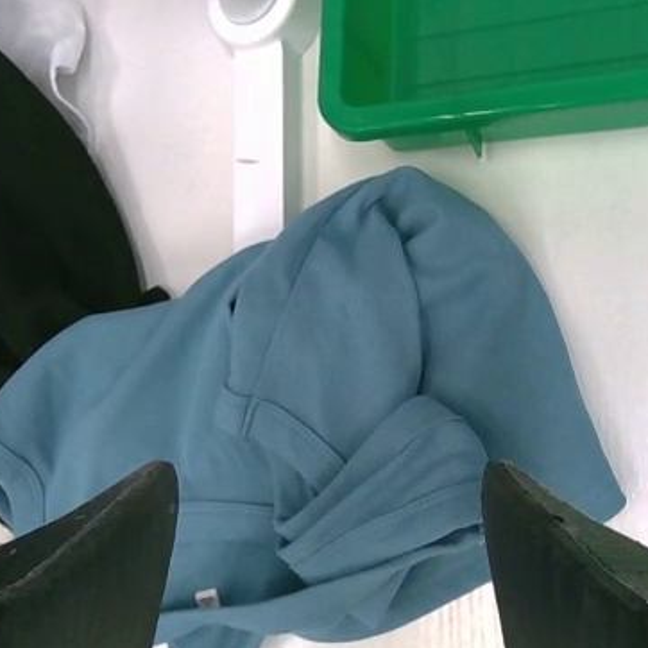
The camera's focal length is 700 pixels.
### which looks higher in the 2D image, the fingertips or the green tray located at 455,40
the green tray located at 455,40

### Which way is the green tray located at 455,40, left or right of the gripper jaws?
right

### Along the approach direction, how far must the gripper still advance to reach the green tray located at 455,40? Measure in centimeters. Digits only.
27.4

